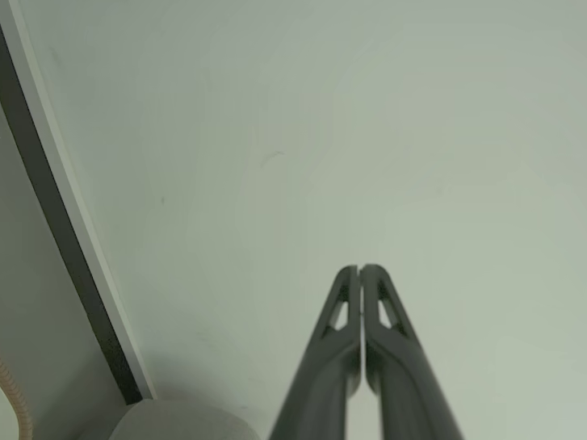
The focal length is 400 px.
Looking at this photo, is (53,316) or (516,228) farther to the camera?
(53,316)

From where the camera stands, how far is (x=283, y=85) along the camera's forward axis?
1.770 ft

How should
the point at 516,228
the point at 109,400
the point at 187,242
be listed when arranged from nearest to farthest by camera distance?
the point at 516,228 → the point at 187,242 → the point at 109,400

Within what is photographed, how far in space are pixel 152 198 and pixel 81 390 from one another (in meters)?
0.404

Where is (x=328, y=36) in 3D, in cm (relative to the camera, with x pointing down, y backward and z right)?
(-22.9, -50.3, 4.5)

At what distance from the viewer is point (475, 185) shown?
552mm

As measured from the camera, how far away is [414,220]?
593 mm

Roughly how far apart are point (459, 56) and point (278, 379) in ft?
2.175

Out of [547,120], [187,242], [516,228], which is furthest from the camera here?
[187,242]

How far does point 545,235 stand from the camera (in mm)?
566

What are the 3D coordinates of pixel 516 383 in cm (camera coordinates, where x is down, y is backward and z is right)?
(32.6, -70.6, 44.0)

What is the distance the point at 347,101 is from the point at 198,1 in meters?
0.217

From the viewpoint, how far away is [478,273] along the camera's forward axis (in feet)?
2.016

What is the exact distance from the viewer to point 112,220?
68.3 cm

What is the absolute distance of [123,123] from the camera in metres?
0.603

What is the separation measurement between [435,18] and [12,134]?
2.000 feet

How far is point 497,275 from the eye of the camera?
0.611m

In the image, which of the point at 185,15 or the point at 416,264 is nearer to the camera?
the point at 185,15

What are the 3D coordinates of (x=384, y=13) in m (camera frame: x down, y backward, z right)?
(-0.251, -0.480, 0.111)

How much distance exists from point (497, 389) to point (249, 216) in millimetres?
592

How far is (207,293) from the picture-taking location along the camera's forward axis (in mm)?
721

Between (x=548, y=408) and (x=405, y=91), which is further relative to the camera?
(x=548, y=408)

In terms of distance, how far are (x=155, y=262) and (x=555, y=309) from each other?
699 millimetres
